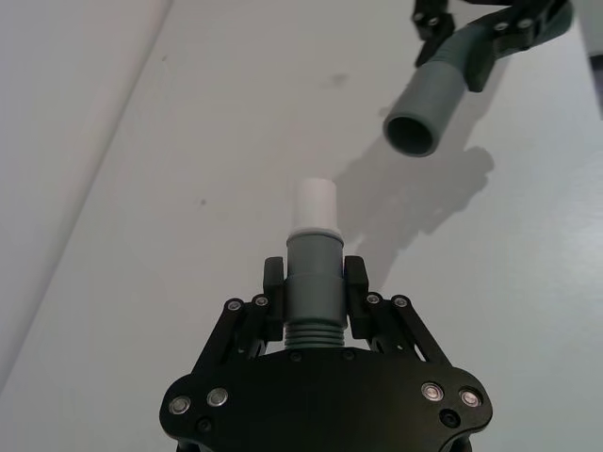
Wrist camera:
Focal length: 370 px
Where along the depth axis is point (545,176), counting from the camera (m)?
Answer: Its depth is about 0.26 m.
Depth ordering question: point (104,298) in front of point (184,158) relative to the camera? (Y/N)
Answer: Y
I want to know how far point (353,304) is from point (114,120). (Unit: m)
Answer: approx 0.40 m
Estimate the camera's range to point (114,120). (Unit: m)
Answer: Approximately 0.43 m.
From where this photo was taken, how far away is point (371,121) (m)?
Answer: About 0.33 m from the camera.
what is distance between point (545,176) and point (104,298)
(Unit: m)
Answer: About 0.34 m, straight-line.
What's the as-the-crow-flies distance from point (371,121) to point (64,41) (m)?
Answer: Roughly 0.34 m.
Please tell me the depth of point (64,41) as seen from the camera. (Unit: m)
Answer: 0.39 m, roughly.
